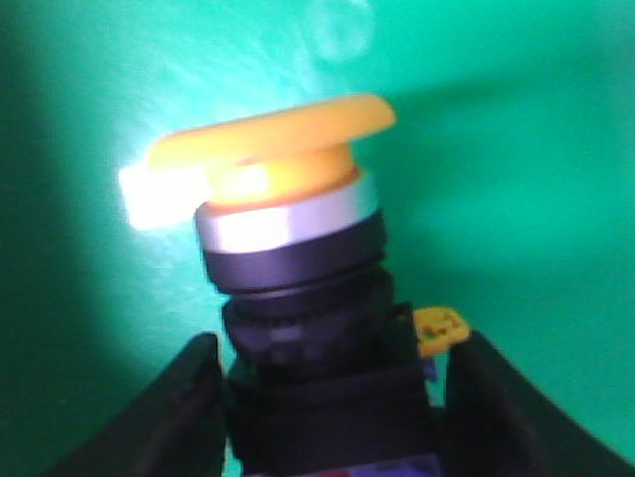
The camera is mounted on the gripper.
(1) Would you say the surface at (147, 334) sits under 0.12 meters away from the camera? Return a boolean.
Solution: False
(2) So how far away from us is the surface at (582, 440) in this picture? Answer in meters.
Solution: Approximately 0.08 meters.
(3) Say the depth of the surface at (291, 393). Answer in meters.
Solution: Approximately 0.10 meters.
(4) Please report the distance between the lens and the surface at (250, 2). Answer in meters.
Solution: Approximately 0.14 meters.
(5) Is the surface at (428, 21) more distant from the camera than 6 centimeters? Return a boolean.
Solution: True
